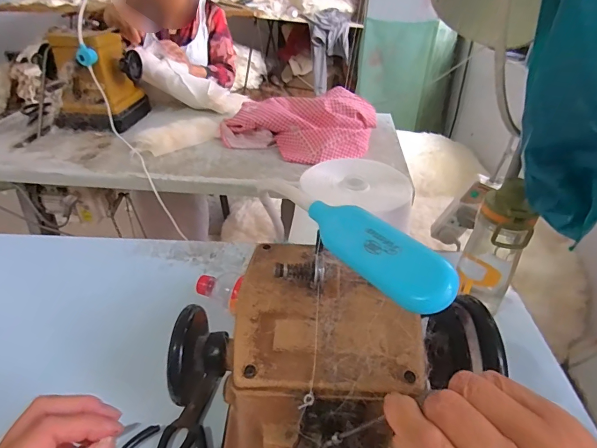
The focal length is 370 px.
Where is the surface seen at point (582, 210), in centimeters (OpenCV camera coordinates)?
(27.2, -1.3, 35.7)

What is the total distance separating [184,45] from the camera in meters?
1.44

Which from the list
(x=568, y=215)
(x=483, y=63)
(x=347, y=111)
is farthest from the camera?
(x=483, y=63)

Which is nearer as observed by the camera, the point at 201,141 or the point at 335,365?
the point at 335,365

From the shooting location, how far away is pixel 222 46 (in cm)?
146.4

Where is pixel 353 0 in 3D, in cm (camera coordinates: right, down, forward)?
(35.1, -143.1, 239.7)

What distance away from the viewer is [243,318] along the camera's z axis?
274mm

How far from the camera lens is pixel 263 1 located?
7.790ft

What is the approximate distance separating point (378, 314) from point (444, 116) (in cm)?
232.3

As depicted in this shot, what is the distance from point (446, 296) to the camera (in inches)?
6.03

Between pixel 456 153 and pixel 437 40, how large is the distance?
0.67 metres

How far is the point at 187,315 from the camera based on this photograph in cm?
32.2

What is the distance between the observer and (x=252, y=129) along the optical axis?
1009 millimetres

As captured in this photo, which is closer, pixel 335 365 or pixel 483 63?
pixel 335 365

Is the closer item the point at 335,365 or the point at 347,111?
the point at 335,365

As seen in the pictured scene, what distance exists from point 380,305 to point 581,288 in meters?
1.08

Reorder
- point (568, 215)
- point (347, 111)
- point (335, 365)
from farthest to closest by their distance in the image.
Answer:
point (347, 111)
point (568, 215)
point (335, 365)

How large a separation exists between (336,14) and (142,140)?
1.65 m

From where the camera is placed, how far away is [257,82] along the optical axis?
2.66m

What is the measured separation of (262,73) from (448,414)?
278.7 centimetres

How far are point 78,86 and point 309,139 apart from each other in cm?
66.8

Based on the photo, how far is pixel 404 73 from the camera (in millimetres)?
2154

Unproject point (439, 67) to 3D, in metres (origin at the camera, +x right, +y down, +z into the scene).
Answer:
(0.810, -0.896, 2.144)
